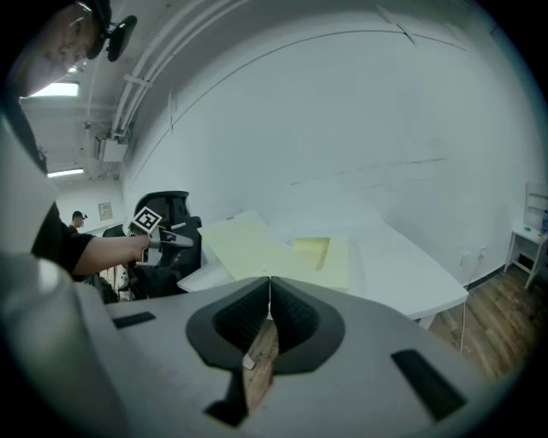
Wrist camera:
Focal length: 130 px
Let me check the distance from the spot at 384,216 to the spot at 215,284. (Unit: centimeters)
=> 91.1 cm
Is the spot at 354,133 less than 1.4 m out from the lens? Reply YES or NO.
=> YES
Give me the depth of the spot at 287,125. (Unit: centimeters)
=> 71.9 cm
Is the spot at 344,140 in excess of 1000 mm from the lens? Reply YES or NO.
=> NO
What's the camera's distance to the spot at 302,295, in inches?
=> 3.1 in
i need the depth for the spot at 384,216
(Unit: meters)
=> 0.608 m
